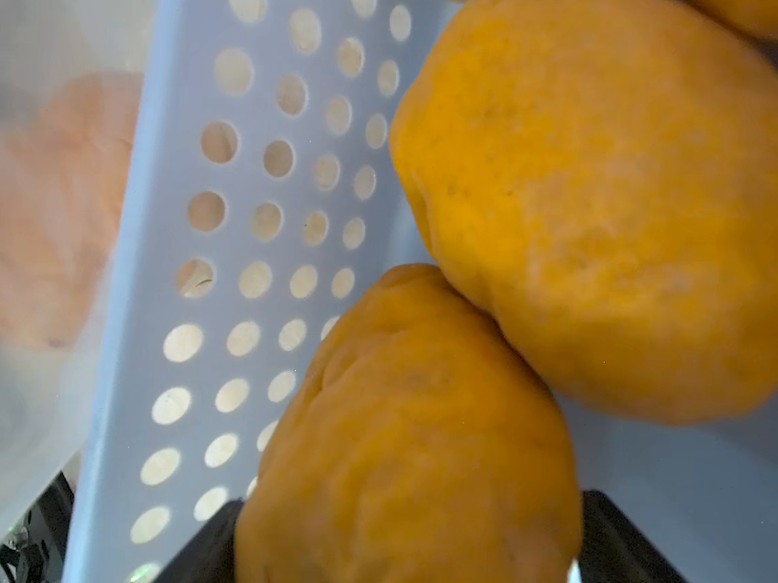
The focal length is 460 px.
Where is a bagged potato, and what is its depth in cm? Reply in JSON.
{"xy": [410, 523], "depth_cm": 6.4}
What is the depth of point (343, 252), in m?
0.137
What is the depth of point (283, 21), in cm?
10.4
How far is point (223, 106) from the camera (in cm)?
10.0
